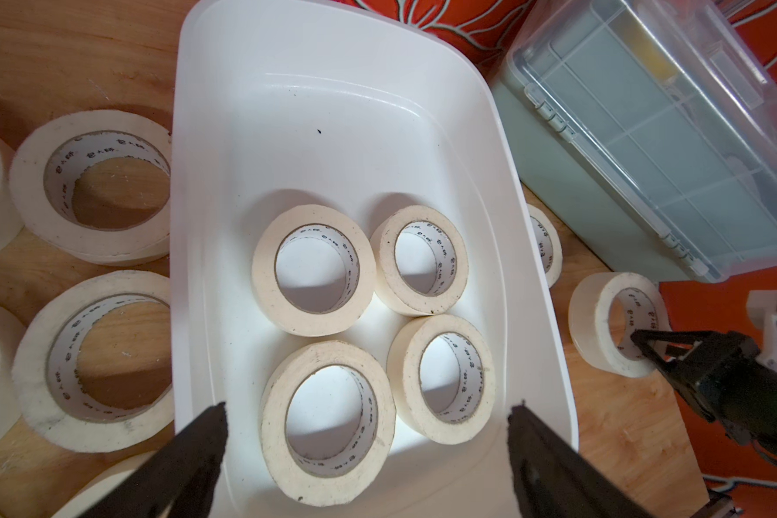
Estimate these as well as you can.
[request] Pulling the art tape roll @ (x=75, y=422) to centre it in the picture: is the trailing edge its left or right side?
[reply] Left.
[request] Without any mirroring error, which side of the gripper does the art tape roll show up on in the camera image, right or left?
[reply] Left.
